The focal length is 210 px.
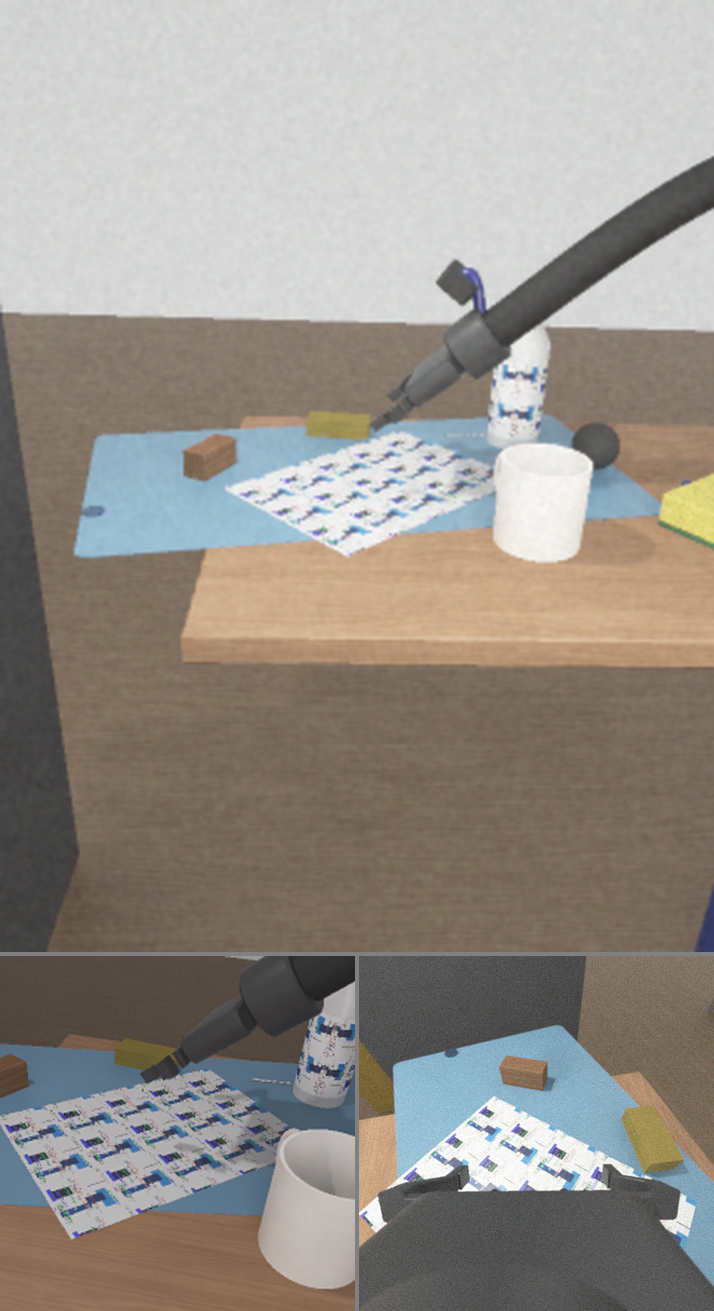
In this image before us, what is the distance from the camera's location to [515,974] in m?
0.486

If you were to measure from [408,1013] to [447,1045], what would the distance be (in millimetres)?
104

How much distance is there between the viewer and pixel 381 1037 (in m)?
0.542

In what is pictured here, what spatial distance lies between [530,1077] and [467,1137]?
12.6cm

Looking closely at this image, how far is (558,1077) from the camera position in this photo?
349 millimetres

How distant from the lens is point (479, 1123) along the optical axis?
0.299m

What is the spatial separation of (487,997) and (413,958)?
15.0 centimetres

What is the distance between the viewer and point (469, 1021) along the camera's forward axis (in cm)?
54.9

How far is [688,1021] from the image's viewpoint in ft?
6.976

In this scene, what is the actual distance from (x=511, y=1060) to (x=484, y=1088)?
63 mm

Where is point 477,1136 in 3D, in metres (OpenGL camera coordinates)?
(-0.078, -0.005, -0.286)

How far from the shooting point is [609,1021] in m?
2.193

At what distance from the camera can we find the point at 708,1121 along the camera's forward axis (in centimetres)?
135.4

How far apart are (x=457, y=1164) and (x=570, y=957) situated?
52.3 cm

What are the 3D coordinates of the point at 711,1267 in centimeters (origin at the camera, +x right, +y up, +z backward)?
(16.2, -12.5, -18.2)

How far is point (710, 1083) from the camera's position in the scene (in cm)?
157.2

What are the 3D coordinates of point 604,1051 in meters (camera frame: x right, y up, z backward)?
(0.629, 0.749, -1.875)
